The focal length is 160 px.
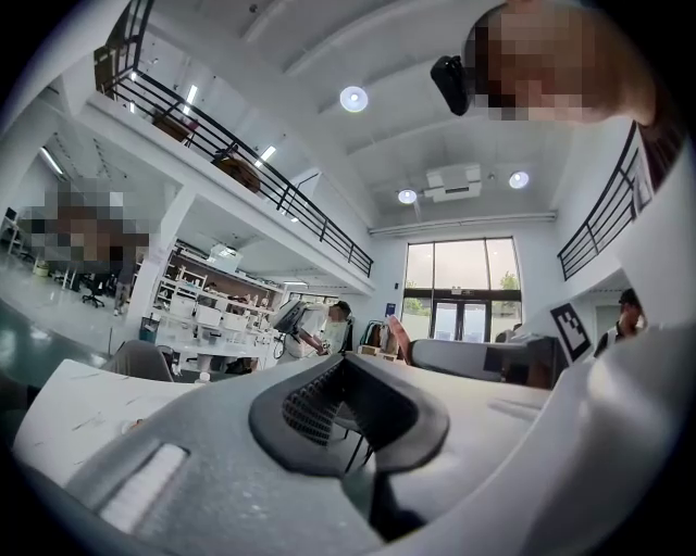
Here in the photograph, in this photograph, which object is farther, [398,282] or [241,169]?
[398,282]

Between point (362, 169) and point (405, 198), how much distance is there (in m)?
1.582

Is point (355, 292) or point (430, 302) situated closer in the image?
point (430, 302)

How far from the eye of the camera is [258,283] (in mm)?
2544

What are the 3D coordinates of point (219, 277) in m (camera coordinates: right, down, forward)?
(-5.148, 0.065, 5.725)

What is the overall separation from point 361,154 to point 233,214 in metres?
3.863

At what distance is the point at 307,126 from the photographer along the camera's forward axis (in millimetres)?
3084

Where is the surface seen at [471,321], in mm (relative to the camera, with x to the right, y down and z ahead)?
(3549, 1309, 3902)

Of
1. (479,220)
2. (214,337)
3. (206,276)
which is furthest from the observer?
(206,276)

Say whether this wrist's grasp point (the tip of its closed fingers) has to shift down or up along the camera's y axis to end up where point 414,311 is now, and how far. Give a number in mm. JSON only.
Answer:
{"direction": "down", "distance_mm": 1036}

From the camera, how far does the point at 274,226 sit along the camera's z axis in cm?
263.3

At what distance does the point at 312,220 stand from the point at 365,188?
2733 mm

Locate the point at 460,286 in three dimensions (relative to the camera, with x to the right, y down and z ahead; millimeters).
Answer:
(3436, 309, 4343)

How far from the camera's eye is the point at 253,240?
3.114 meters

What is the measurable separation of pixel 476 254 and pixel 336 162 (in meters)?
5.043

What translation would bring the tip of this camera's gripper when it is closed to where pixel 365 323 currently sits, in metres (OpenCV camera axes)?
(0.643, 1.486, 5.086)

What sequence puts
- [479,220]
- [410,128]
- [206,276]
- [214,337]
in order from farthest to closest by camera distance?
[206,276], [479,220], [410,128], [214,337]

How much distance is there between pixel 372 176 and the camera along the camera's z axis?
15.306 feet

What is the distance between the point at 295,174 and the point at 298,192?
2.340 m

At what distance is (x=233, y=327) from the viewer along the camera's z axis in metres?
2.119

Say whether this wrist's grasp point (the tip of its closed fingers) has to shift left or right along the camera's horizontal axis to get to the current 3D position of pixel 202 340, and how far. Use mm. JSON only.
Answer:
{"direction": "left", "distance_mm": 2229}

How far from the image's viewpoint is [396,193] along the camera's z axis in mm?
5094

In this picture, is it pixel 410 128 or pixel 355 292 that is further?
pixel 355 292

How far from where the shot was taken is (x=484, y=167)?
327.7 cm

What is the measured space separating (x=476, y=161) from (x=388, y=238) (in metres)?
3.741

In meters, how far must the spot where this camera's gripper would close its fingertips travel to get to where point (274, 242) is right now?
3.058

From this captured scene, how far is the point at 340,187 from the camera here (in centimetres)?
429.0
